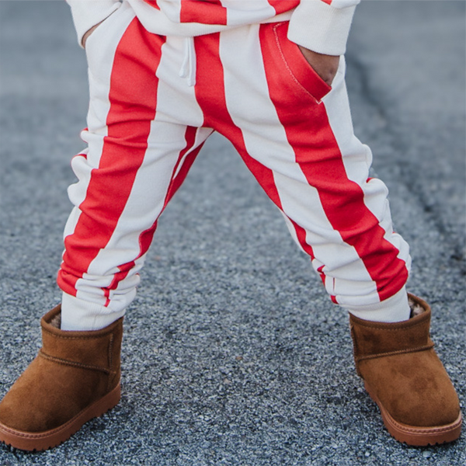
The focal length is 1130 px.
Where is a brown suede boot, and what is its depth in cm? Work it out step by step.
Pixel: (407, 378)
Opposite edges: (379, 322), (438, 442)
Size in the image = √((438 - 379)² + (442 - 322)²) = 134 px
Physical size ≈ 14.3 cm
Distance from the camera = focal length · physical size / size in the image = 1130 · 14.3 / 134 = 120.6 cm
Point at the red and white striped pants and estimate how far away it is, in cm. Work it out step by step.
Pixel: (260, 133)
Opposite edges: (83, 133), (384, 192)
Size in the image = √((384 - 83)² + (192 - 133)²) = 307 px
Physical size ≈ 30.5 cm
Distance from the camera = focal length · physical size / size in the image = 1130 · 30.5 / 307 = 112.3 cm
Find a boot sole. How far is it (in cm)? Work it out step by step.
Pixel: (415, 431)
Opposite edges: (366, 390), (455, 439)
Size in the image = √((455 - 366)² + (439 - 390)²) = 102 px
Physical size ≈ 10.8 cm
Distance from the camera = focal length · physical size / size in the image = 1130 · 10.8 / 102 = 119.6 cm
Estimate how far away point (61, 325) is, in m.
1.211
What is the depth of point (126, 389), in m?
1.302
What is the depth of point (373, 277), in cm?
116.2
